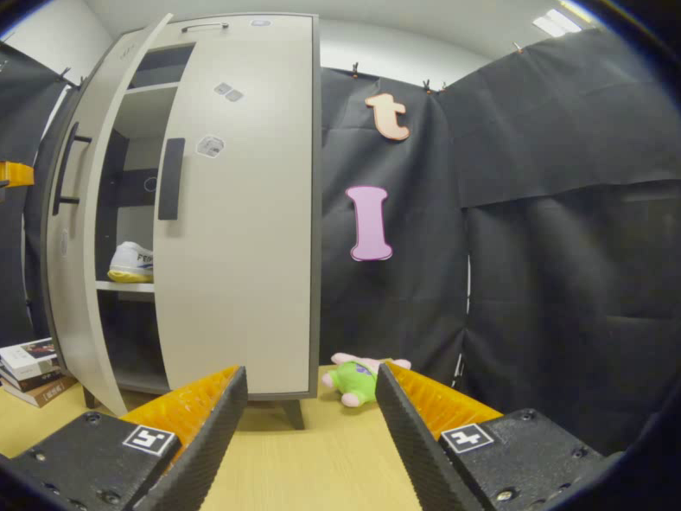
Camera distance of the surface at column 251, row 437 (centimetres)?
38.3
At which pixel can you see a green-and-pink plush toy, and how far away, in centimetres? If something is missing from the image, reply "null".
column 358, row 377, 59.2 cm
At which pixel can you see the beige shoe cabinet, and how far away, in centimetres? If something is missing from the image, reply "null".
column 234, row 229, 38.1 cm
